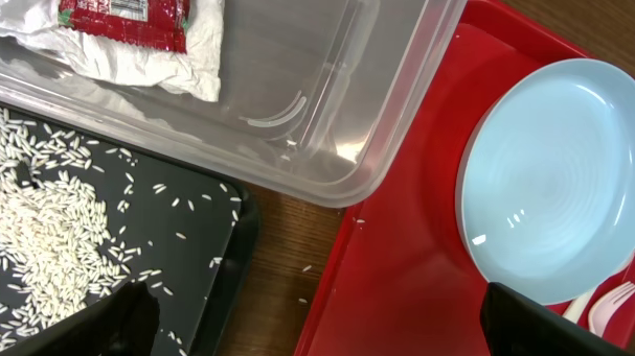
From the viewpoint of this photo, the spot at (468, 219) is 0.255 m away.
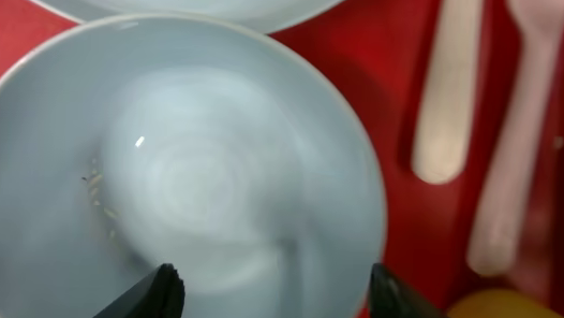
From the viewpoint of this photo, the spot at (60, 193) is 0.118 m away.
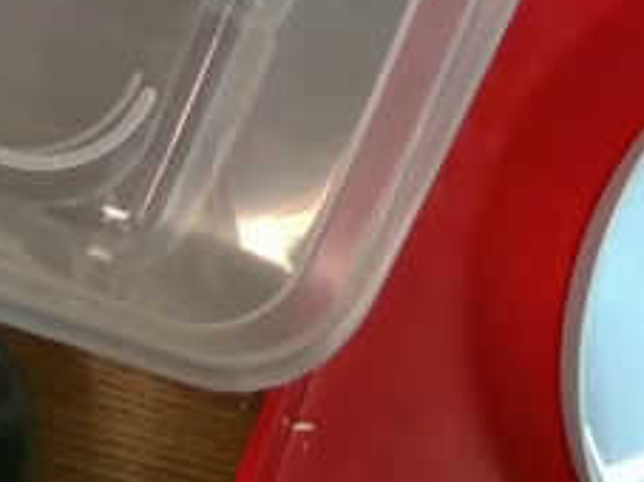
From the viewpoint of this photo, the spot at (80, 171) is 0.208 m away.
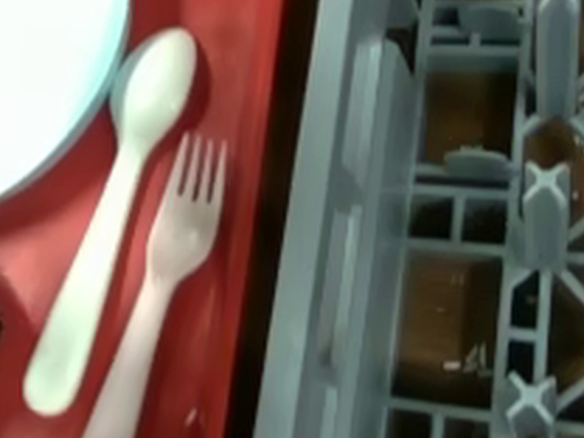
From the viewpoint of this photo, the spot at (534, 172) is 0.220 m away.
